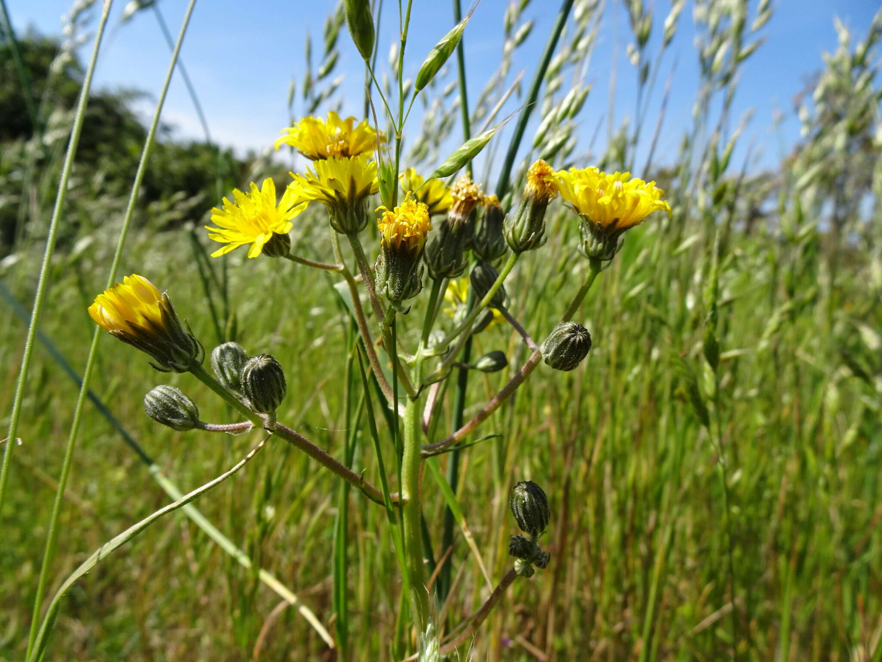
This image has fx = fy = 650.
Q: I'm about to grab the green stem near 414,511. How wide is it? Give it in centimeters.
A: About 0.3 cm
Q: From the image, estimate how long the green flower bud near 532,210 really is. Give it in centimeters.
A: About 1.8 cm
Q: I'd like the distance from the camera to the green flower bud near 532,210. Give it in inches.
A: About 5.0 in
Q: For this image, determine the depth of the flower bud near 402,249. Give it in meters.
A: About 0.110 m
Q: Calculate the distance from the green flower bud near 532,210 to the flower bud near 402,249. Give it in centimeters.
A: About 3.1 cm
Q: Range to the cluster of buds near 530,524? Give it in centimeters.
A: About 11.7 cm
